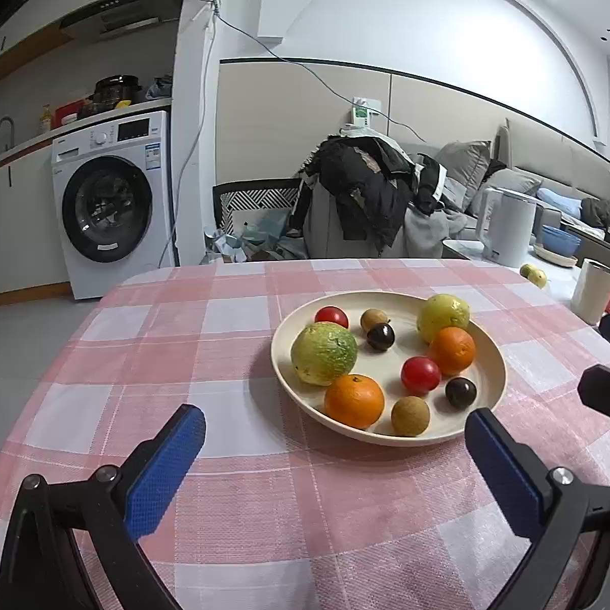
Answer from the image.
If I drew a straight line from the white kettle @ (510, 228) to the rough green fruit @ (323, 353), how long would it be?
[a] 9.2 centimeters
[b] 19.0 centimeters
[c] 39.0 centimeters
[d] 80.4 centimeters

d

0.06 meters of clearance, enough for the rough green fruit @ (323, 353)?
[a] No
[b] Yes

b

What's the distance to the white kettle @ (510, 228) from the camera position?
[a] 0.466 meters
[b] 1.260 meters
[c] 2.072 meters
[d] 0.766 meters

d

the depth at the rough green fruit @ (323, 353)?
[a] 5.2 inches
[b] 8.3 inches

b

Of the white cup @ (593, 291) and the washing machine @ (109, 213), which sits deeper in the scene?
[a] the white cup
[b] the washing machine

b

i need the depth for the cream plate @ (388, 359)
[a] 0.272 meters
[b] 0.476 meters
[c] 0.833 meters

a

